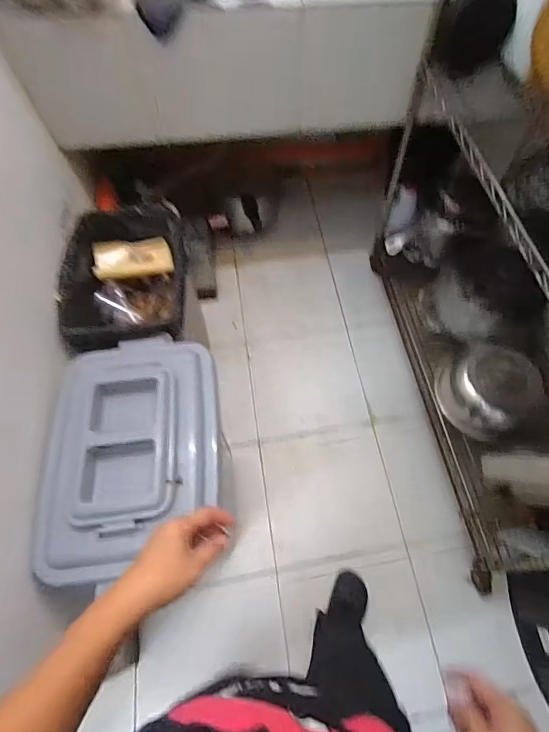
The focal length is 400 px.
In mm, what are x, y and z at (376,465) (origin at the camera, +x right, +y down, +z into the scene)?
(345, 332, 1300)

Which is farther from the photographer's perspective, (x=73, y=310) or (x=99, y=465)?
(x=73, y=310)

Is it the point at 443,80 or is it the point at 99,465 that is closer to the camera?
the point at 99,465

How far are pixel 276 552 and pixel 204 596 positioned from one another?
235mm

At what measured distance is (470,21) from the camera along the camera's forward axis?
35.46 inches

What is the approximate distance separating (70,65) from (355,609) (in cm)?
154.3

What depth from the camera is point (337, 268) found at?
1724 millimetres

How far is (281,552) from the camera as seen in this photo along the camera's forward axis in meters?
1.253

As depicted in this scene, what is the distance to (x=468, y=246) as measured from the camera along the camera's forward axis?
49.12 inches

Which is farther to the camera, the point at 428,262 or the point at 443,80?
the point at 428,262

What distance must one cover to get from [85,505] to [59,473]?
0.092 m

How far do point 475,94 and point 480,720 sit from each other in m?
1.268

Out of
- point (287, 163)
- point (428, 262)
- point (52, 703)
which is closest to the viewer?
point (52, 703)

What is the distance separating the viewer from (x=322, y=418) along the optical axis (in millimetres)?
1400

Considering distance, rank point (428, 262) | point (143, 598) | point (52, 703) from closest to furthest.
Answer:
point (52, 703), point (143, 598), point (428, 262)

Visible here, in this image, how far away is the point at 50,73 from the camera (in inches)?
38.22

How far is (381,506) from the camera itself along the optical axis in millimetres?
1257

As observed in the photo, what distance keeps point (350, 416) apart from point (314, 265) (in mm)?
725

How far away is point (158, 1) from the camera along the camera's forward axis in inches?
35.17

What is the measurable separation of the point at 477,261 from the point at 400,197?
15.92 inches

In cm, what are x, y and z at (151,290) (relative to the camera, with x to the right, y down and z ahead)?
(-34.2, -21.3, 117.2)

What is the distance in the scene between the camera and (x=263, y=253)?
1.795 metres

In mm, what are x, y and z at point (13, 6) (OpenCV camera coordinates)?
(-520, -726, 858)
